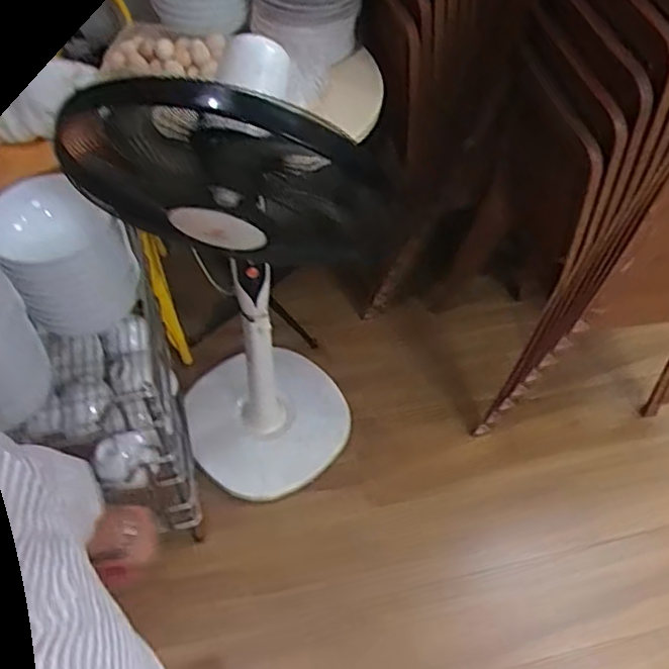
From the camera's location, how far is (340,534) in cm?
147.2

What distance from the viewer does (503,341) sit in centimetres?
190.0

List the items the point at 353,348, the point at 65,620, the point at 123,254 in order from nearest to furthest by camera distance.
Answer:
the point at 65,620 < the point at 123,254 < the point at 353,348

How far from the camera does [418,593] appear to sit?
55.00 inches

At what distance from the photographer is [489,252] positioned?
1805 millimetres

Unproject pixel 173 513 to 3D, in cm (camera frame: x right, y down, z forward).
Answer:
(-31.8, 35.4, 131.3)

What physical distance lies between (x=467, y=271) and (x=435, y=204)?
23.2 centimetres

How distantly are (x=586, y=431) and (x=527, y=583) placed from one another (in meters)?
0.422

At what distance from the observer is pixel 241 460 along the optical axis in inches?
62.41

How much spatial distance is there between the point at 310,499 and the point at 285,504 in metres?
0.060

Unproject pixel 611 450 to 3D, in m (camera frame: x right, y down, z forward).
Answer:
(0.675, 0.282, 1.622)

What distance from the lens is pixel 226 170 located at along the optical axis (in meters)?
0.860

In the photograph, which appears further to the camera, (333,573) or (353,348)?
(353,348)

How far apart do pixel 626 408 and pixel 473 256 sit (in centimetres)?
54.8

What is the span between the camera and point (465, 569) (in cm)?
144.7

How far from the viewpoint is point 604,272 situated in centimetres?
125.3

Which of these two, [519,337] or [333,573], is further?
[519,337]

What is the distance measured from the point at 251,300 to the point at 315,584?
61.6 cm

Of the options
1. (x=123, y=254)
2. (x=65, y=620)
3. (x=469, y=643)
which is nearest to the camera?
(x=65, y=620)

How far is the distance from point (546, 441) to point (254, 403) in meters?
0.720

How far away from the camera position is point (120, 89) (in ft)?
2.288

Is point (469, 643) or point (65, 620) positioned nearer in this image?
point (65, 620)

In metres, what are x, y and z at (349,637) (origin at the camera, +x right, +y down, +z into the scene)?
(0.029, 0.608, 1.337)
